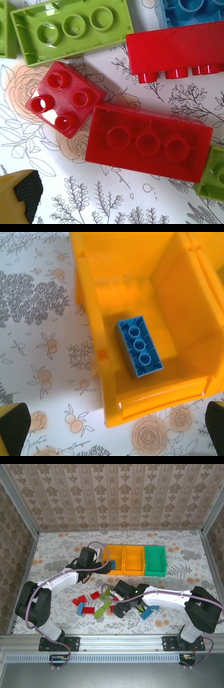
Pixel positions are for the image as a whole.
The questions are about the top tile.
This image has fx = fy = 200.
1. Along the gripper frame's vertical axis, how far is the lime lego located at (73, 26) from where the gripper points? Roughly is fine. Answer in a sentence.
From the hand camera's perspective, the lime lego located at (73, 26) is offset from the gripper centerline by 6cm up.
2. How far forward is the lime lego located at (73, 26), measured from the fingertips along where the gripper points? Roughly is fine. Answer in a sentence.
The axial distance from the jaws to the lime lego located at (73, 26) is 5cm.
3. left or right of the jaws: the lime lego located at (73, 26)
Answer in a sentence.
To center on the lime lego located at (73, 26), the arm must translate left.
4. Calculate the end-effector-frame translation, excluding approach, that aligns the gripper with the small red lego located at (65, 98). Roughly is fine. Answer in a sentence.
The end effector points straight at the small red lego located at (65, 98) after shifting 4cm to the left and 3cm up.
